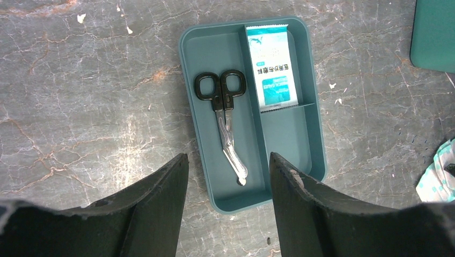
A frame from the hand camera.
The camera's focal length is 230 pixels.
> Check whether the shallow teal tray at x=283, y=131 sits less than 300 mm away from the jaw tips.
Yes
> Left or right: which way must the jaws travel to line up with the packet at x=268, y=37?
Right
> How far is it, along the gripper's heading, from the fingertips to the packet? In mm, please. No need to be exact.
Approximately 185 mm
